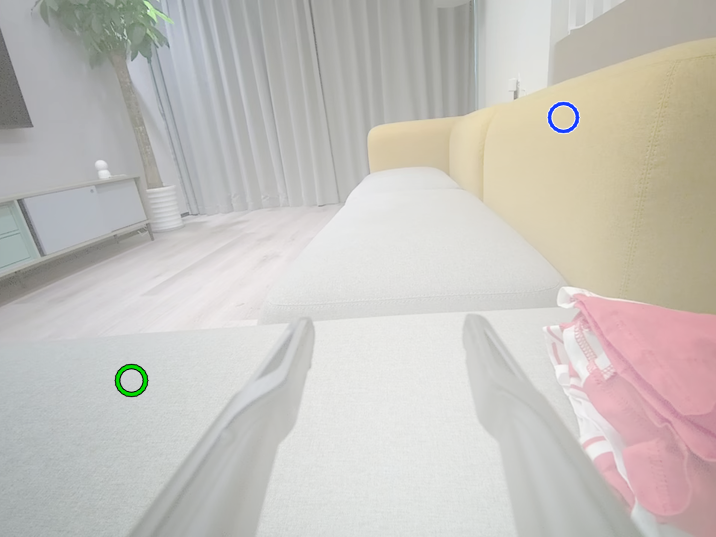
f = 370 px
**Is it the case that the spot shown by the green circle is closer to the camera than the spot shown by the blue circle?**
Yep

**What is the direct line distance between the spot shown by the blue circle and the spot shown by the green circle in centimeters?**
Somewhere around 82 centimeters.

